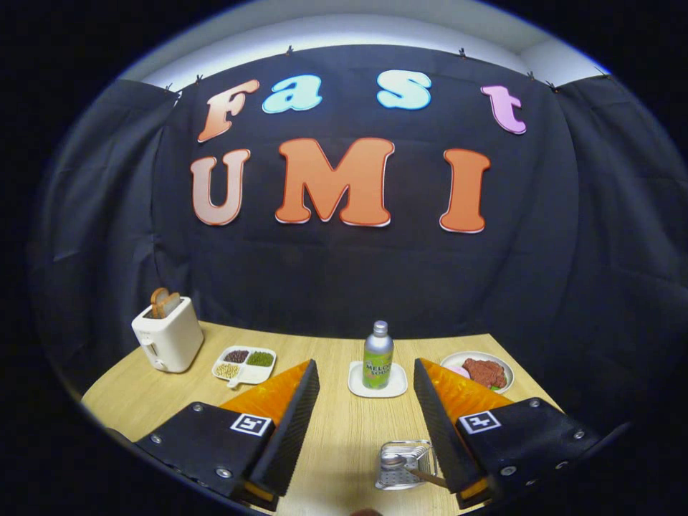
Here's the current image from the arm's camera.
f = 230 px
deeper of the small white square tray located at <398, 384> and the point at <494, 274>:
the point at <494, 274>
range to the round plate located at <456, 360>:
513 mm
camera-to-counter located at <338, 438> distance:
310 mm
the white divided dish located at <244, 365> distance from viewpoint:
513 mm
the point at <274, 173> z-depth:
690 mm
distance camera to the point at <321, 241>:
741 mm
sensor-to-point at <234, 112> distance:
638 mm
